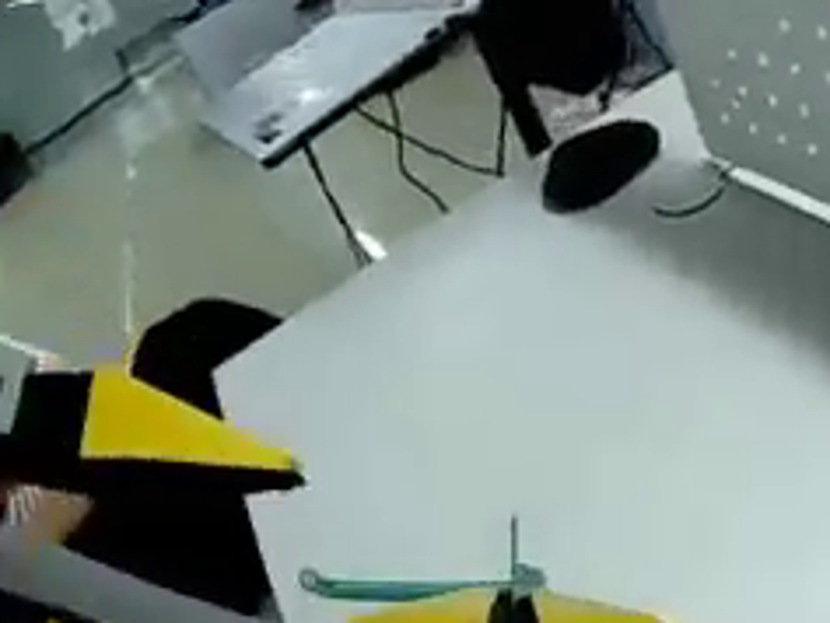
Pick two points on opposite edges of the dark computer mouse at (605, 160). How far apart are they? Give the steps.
True span ≈ 10.2 cm
Edges: (539, 194), (658, 134)
Span in pixels = √((658 − 539)² + (194 − 134)²) = 133 px
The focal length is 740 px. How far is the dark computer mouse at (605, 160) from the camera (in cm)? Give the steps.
Depth = focal length × true span / span in pixels = 740 × 10.2 / 133 = 56.8 cm
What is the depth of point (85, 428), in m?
0.133
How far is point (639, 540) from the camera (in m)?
0.300
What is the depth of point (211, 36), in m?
3.783
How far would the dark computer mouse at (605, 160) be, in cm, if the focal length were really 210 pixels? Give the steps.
Depth = focal length × true span / span in pixels = 210 × 10.2 / 133 = 16.1 cm
